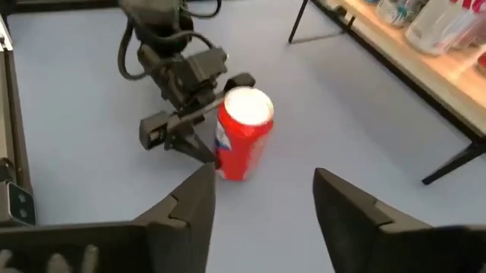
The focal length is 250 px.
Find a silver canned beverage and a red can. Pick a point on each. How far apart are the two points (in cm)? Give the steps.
Silver canned beverage: pixel (404, 14), depth ≈ 38.9 cm
Red can: pixel (245, 113), depth ≈ 25.1 cm
Difference across the image ≈ 30.6 cm
Depth difference = 38.9 - 25.1 = 13.8 cm
Distance = sqrt(difference across the image^2 + depth difference^2) = sqrt(30.6^2 + 13.8^2) = 33.6 cm
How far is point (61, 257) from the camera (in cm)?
3.6
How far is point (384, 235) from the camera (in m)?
0.062
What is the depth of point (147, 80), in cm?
43.2
